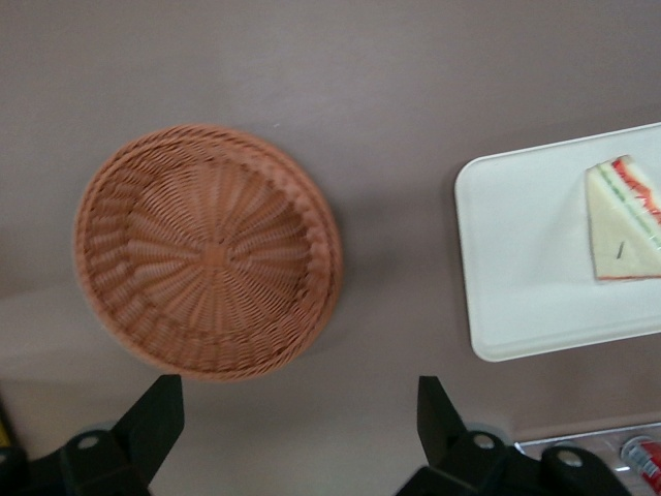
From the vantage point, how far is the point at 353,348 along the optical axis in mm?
528

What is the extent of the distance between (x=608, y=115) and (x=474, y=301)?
0.26 m

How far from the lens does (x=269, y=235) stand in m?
0.47

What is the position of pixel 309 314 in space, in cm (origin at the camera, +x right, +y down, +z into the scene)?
(-2.8, 7.1, 46.7)

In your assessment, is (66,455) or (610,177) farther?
(610,177)

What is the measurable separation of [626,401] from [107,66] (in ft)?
2.56

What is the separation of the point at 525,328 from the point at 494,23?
0.36m

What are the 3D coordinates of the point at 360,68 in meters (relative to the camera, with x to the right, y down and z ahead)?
(0.030, -0.202, 0.436)

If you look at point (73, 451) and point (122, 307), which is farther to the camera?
point (122, 307)

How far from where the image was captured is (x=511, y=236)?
0.49 meters

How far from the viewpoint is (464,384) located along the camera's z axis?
54.5 cm

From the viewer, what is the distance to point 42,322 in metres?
0.52

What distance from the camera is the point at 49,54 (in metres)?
0.43

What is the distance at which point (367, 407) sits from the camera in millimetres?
554

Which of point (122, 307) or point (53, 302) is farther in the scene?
point (53, 302)

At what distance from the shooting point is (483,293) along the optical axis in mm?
507

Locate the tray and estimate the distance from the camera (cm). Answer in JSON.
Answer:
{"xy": [516, 258], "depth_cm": 49.5}

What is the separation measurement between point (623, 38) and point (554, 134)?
115 mm
